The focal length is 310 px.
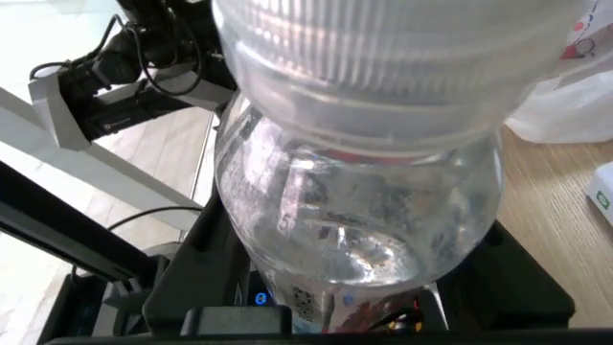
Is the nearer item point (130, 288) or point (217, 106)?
point (130, 288)

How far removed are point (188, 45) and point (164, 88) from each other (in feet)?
0.239

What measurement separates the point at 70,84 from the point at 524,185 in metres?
0.651

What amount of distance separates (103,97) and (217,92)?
176mm

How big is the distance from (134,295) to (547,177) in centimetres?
51.0

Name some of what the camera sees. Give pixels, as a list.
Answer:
- bottle (364, 192)

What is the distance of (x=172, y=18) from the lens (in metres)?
0.430

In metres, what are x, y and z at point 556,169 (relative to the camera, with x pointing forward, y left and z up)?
(0.400, -0.318, 0.003)

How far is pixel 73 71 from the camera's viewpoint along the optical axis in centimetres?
45.4

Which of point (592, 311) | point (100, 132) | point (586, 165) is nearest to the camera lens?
point (592, 311)

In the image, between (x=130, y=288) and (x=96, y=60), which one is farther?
(x=96, y=60)

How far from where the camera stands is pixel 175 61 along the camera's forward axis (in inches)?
17.87

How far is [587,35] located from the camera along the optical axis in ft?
1.315

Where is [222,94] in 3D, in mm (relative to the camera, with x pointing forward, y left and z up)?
(495, 133, 122)

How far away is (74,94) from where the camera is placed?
463 mm

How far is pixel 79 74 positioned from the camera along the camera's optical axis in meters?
0.453

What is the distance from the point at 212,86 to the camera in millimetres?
484

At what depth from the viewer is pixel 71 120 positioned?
47.3 cm
